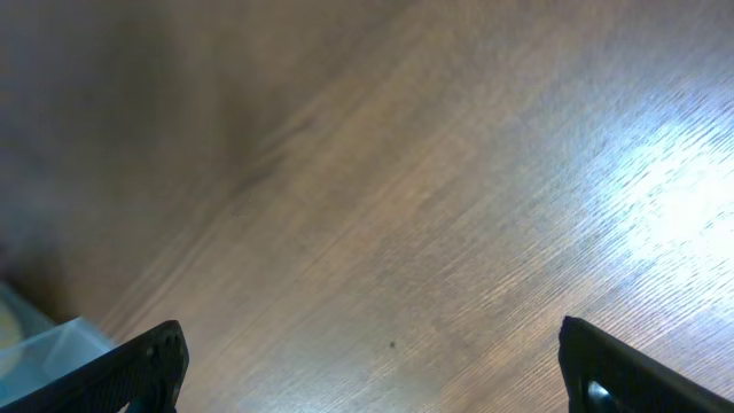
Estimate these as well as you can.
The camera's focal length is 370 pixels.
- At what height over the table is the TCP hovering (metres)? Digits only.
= 0.184
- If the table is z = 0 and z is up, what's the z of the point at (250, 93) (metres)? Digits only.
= 0.000
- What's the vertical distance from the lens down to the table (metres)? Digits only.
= 0.266
